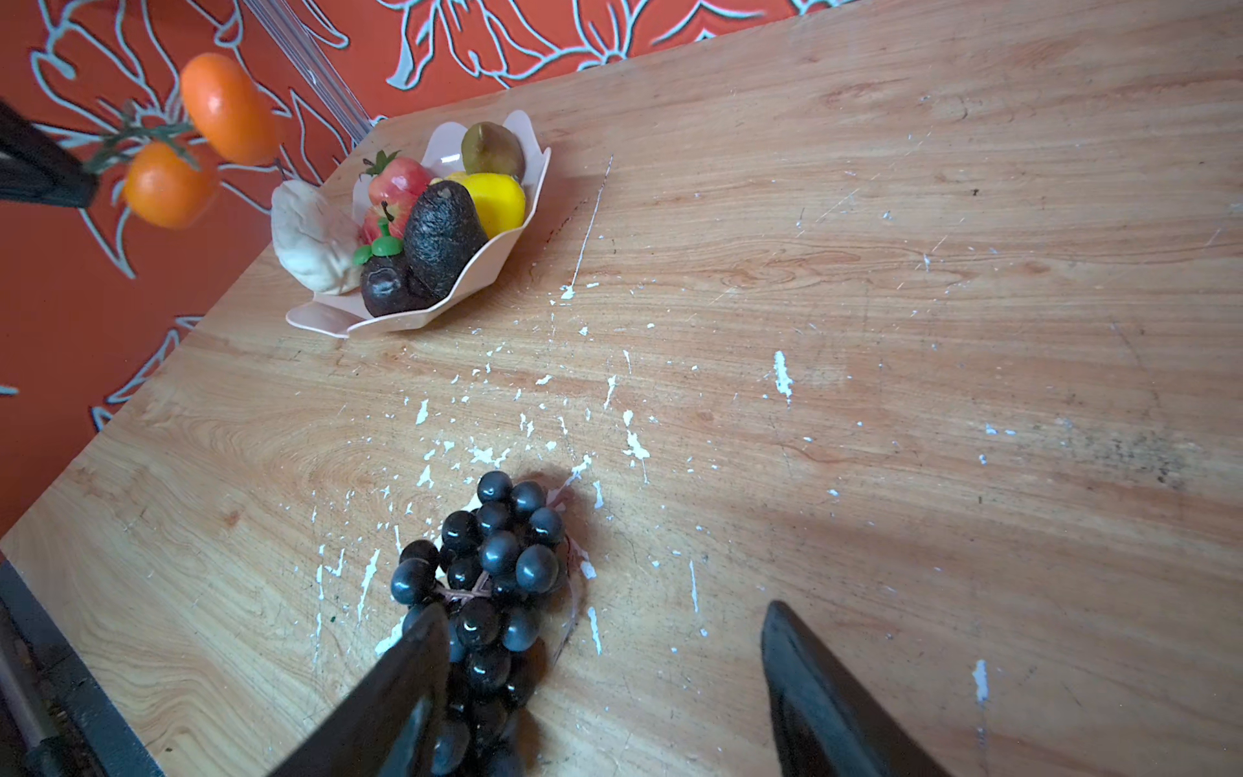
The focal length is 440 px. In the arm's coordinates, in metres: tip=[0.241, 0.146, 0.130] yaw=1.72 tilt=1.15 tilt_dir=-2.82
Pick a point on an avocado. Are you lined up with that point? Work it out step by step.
Avocado: at (442, 236)
Where the gripper would land if lowered straight down: (712, 683)
Gap right in the image ≈ -0.131 m
Gap up in the image ≈ 0.230 m
Image right, in the arm's axes = (cos(yaw), sin(yaw)) = (cos(1.72), sin(1.72)) = (-0.149, 0.989)
Image up, in the arm's axes = (-sin(yaw), cos(yaw)) = (-0.989, -0.149)
Move = gap right × image right + gap up × image up = -0.131 × (-0.149, 0.989) + 0.230 × (-0.989, -0.149) = (-0.208, -0.164) m
Target = tip + move = (0.241, 0.146) + (-0.208, -0.164) = (0.033, -0.018) m
Distance to move = √((-0.208)² + (-0.164)²) = 0.265 m
Lined up (within 0.02 m)? 0.265 ≥ 0.02, so no
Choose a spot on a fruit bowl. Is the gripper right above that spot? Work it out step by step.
Fruit bowl: at (334, 314)
Where the gripper would land if lowered straight down: (712, 683)
Gap right in the image ≈ -0.277 m
Gap up in the image ≈ 0.247 m
Image right, in the arm's axes = (cos(yaw), sin(yaw)) = (cos(1.72), sin(1.72)) = (-0.149, 0.989)
Image up, in the arm's axes = (-sin(yaw), cos(yaw)) = (-0.989, -0.149)
Move = gap right × image right + gap up × image up = -0.277 × (-0.149, 0.989) + 0.247 × (-0.989, -0.149) = (-0.203, -0.311) m
Target = tip + move = (0.241, 0.146) + (-0.203, -0.311) = (0.038, -0.165) m
Distance to move = √((-0.203)² + (-0.311)²) = 0.371 m
Lined up (within 0.02 m)? 0.371 ≥ 0.02, so no
